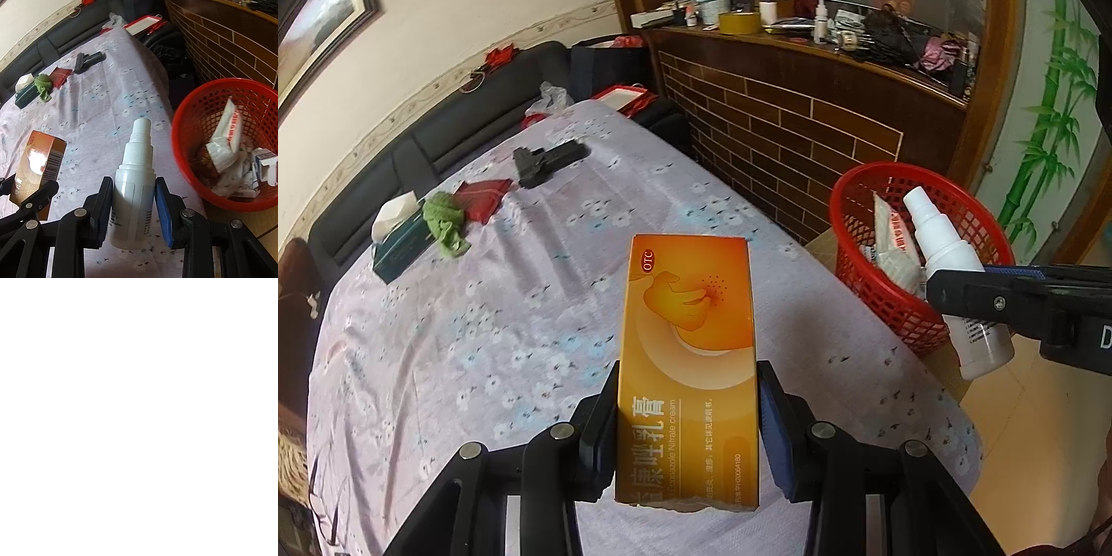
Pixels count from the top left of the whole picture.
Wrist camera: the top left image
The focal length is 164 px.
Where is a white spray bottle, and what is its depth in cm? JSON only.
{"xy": [133, 189], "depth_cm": 10.0}
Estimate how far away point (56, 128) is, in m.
0.39
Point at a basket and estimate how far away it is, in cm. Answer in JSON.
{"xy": [188, 103], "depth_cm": 22.9}
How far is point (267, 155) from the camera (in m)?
0.19
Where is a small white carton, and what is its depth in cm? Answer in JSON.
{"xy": [265, 165], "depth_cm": 17.7}
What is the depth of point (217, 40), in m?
0.51
